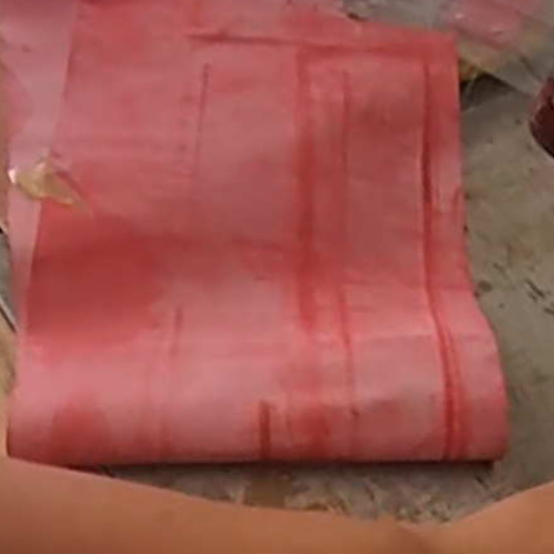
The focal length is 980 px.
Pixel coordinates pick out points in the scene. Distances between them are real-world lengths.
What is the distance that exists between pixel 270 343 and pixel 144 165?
0.351ft

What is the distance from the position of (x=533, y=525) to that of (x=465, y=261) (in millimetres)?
161

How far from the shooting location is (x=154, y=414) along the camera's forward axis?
362 mm

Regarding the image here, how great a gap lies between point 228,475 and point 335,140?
0.18 m

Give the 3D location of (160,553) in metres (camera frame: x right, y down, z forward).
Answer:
(-0.035, 0.084, 0.294)

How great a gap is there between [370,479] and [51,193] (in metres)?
0.19

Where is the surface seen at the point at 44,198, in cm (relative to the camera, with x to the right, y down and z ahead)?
(-10.2, -3.4, 42.9)

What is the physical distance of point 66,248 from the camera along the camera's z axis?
416 millimetres

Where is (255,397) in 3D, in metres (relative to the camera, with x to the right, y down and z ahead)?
(-0.008, 0.046, 0.370)

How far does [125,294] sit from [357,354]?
3.91 inches

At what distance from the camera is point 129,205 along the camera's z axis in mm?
429

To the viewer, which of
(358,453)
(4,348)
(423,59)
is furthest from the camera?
(423,59)

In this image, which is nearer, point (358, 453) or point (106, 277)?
point (358, 453)

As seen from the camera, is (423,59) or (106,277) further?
(423,59)

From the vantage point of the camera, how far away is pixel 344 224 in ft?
1.47

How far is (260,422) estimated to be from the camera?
36.6cm

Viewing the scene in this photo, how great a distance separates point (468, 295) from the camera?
0.43 meters

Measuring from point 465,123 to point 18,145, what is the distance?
222 mm

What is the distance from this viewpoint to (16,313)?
1.309 ft

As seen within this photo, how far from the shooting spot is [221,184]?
0.44 meters

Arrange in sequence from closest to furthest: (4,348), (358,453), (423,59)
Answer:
(358,453)
(4,348)
(423,59)

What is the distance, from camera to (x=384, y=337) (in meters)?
0.40

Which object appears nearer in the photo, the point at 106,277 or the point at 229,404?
the point at 229,404
